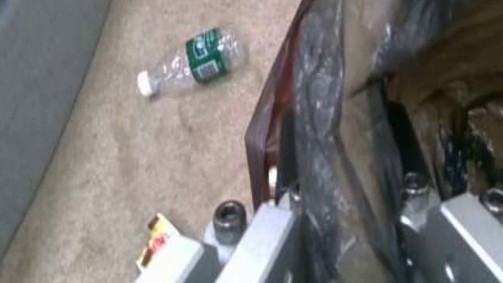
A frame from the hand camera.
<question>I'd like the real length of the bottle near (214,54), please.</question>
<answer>19.1 cm</answer>
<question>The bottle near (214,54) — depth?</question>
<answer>67.7 cm</answer>
